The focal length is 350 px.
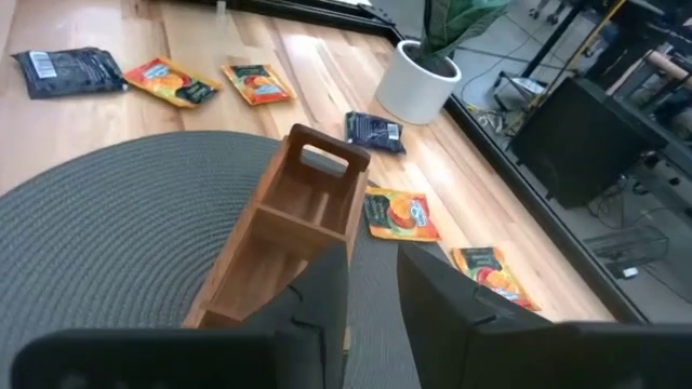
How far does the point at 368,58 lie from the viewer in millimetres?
573

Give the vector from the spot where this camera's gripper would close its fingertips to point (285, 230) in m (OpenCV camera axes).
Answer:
(-0.051, 0.005, 0.140)

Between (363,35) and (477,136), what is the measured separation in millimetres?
289

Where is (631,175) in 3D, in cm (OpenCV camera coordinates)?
(196.5, -14.7, 236.8)

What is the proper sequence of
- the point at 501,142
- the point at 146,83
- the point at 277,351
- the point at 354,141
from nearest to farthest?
the point at 277,351 → the point at 146,83 → the point at 354,141 → the point at 501,142

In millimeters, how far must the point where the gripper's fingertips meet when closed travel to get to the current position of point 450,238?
273

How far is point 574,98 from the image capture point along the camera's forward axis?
198.0 cm

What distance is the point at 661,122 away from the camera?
6.868ft

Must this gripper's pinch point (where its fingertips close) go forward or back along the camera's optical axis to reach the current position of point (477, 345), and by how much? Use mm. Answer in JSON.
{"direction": "back", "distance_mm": 50}

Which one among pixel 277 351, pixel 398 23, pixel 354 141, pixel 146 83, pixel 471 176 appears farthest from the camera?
pixel 398 23

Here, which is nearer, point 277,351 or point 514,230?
point 277,351

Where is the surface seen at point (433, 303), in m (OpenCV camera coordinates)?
(0.020, 0.024, 0.078)

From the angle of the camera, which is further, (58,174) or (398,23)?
(398,23)

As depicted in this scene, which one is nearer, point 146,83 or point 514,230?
point 146,83

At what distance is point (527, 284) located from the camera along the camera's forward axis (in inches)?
14.05

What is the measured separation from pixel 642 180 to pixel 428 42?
8.829 feet

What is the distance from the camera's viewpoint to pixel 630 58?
2208mm

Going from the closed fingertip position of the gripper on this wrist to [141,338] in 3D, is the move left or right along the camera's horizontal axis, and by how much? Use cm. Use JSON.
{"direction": "left", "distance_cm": 3.0}

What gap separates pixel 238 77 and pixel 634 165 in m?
2.216

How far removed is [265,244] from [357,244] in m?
0.085

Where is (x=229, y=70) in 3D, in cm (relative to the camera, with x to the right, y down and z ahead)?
(-13.4, -14.9, 41.3)

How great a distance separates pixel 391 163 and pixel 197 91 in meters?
0.226

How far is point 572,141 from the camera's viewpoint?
6.571ft

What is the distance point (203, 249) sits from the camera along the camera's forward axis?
10.15 inches

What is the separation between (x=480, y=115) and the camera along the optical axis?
2572 mm

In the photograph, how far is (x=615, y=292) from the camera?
1.221 ft

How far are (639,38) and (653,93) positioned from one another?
1.328 ft
